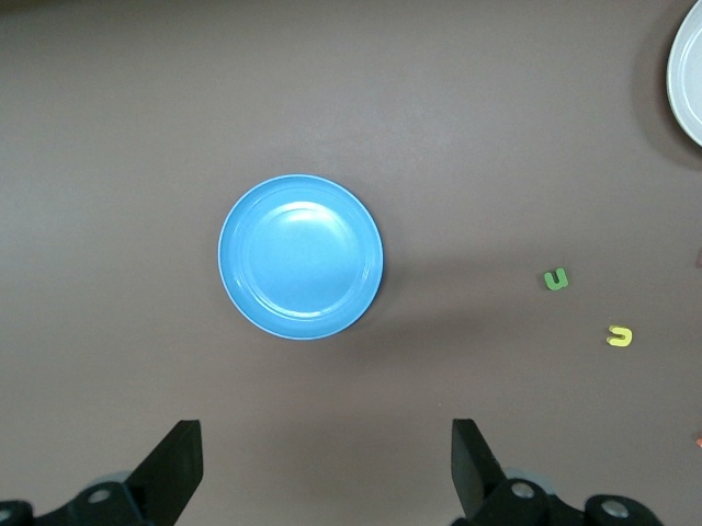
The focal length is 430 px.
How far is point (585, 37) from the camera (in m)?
0.457
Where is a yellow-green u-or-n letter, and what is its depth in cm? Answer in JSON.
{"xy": [554, 284], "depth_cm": 50.3}
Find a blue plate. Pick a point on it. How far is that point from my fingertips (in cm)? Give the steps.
Where the fingertips would meet: pixel (327, 428), depth: about 16.4 cm
Blue plate: pixel (301, 247), depth: about 52.2 cm
Forward = object depth - fingertip depth = 52.2 - 16.4 = 35.8 cm
Right of the fingertips: about -5.5 cm
Down from the fingertips: about -8.8 cm
Straight-line distance = sqrt(forward^2 + right^2 + down^2) = sqrt(35.8^2 + (-5.5)^2 + (-8.8)^2) = 37.3 cm
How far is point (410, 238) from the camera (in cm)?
51.2
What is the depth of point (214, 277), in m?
0.544
